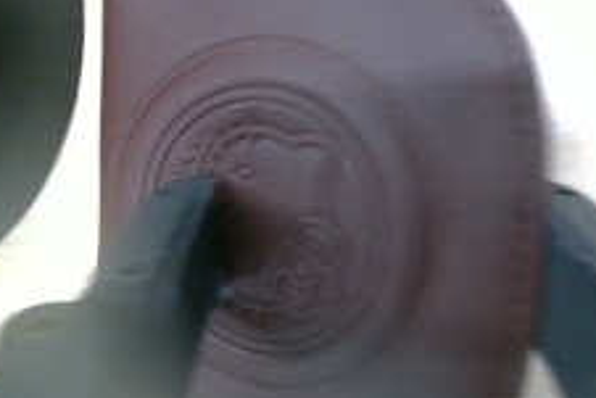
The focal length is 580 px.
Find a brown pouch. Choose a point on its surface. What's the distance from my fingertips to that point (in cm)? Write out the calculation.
Where the fingertips would meet: at (353, 214), depth ≈ 11.2 cm
Brown pouch: at (317, 72), depth ≈ 9.6 cm
Forward = object depth - fingertip depth = 9.6 - 11.2 = -1.6 cm
Right of the fingertips ≈ -0.7 cm
Down from the fingertips ≈ -2.5 cm
Straight-line distance = sqrt(forward^2 + right^2 + down^2) = sqrt((-1.6)^2 + (-0.7)^2 + (-2.5)^2) = 3.0 cm
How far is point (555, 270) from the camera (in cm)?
7.7
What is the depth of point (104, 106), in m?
0.095
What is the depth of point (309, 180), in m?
0.099
